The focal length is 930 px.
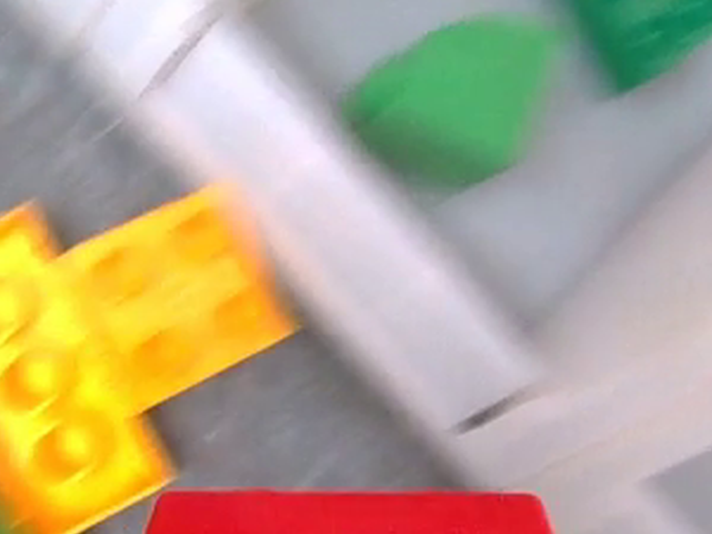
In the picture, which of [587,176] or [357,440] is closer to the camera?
[357,440]

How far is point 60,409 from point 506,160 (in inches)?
4.14

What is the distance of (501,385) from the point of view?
0.183 m

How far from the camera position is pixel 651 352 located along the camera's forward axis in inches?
6.45

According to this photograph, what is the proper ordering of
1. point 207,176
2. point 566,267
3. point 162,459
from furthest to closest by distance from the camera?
point 566,267 > point 162,459 > point 207,176

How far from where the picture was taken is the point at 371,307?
185mm

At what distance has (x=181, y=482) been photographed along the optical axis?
203 millimetres

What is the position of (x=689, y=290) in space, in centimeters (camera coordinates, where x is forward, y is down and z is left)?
(17.1, 0.5, -6.2)

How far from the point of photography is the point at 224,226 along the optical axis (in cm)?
17.4

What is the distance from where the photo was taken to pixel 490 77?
0.196 meters

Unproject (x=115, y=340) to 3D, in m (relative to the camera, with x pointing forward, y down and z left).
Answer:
(0.167, 0.013, 0.043)

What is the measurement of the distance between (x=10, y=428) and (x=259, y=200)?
0.068 metres

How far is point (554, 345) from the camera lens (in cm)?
20.3

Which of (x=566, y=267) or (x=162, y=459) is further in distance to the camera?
(x=566, y=267)

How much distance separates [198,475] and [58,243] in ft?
0.195

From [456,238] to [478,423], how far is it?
0.182 feet

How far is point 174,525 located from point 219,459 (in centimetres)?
14.1

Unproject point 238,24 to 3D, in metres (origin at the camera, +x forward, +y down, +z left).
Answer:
(0.174, -0.043, 0.021)

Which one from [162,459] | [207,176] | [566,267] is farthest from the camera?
[566,267]

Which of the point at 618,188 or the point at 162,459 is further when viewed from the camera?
the point at 618,188

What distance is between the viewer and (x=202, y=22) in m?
0.170

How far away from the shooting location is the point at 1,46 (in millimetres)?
206

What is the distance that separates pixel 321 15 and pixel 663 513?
13.5cm
